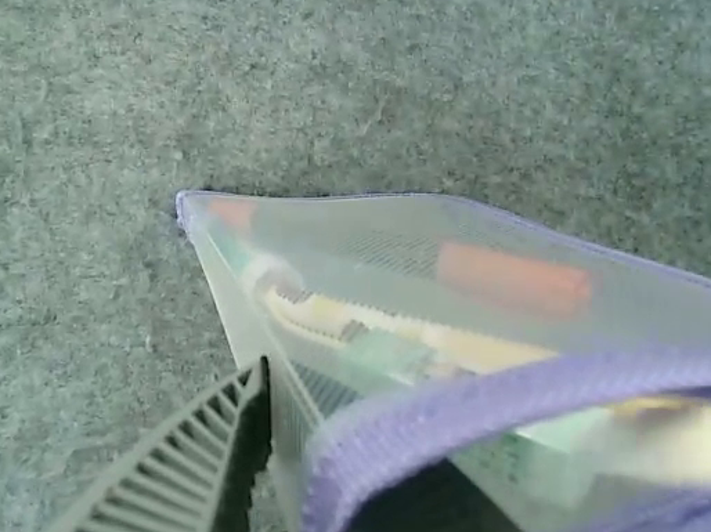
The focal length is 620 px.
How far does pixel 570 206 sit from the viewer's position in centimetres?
32.2

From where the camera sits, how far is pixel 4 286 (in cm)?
25.0

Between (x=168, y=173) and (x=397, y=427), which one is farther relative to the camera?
(x=168, y=173)

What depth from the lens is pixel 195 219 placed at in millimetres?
264

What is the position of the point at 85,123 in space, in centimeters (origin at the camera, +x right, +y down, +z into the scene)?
(-11.6, -6.1, 26.5)

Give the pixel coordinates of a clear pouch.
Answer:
(437, 317)

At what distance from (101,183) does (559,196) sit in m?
0.219

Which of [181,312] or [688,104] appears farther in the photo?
[688,104]

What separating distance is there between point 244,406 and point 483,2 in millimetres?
274

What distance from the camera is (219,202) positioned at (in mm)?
272

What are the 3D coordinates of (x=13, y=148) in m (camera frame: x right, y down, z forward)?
(-0.143, -0.049, 0.256)

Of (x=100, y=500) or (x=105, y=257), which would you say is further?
(x=105, y=257)

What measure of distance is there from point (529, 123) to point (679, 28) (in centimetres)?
10.9

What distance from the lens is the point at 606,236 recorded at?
1.064ft

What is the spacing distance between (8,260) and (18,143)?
0.163 ft

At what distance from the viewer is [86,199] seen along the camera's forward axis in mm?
262

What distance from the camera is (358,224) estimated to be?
274 mm

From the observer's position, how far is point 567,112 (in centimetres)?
32.7
